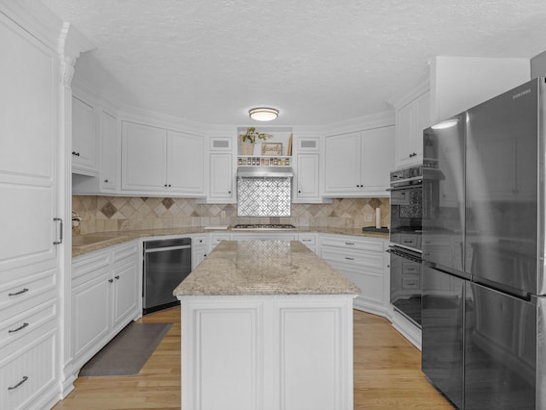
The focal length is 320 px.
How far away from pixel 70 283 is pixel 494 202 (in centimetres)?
251

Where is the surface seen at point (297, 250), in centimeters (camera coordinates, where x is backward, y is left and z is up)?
(-231, -17, -33)

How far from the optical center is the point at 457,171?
1880 mm

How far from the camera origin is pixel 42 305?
1835 mm

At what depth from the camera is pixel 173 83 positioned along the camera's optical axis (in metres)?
2.93

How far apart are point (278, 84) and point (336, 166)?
68.2 inches

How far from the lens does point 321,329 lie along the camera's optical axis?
1.42 metres

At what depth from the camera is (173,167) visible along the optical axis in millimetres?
4119

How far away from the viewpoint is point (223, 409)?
1391mm

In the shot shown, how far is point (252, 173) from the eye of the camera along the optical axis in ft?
14.4

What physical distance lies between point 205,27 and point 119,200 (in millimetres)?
2647

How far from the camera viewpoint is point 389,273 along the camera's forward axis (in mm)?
3475

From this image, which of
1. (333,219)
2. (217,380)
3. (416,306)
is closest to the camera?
(217,380)

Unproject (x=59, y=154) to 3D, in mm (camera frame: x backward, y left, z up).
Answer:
(-1966, 1328, 313)

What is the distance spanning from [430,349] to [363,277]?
1.63 meters

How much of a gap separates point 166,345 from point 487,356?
234 cm

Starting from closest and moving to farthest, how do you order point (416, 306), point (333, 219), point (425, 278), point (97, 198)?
point (425, 278), point (416, 306), point (97, 198), point (333, 219)

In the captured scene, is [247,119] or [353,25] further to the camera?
[247,119]

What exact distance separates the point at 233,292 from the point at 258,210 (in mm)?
3310

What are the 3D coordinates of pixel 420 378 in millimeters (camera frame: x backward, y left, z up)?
(-2335, -1052, -1239)

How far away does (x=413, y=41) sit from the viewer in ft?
7.29
